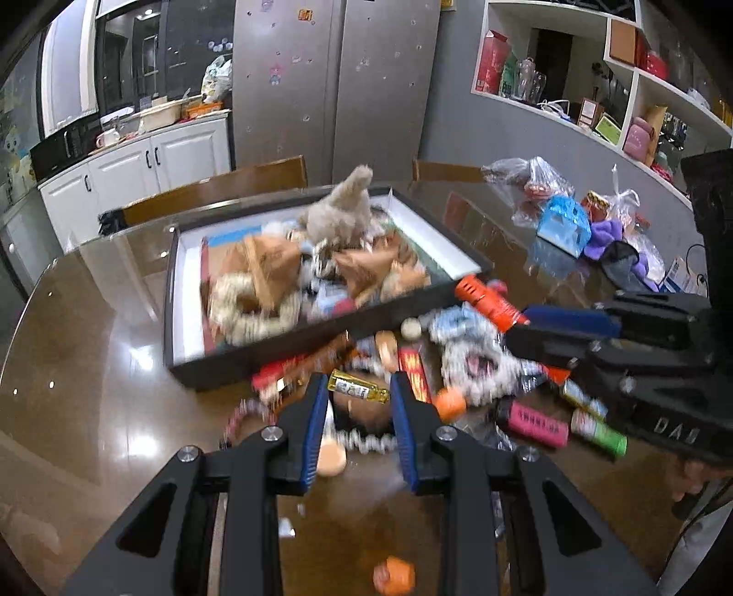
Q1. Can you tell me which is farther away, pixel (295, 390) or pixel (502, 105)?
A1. Farther: pixel (502, 105)

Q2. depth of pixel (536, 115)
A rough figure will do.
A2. 688mm, roughly.

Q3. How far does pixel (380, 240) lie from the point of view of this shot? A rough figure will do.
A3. I'd say 294mm.

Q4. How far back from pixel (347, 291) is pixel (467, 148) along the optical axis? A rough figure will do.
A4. That's about 795mm.

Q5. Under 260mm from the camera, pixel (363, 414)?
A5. Yes

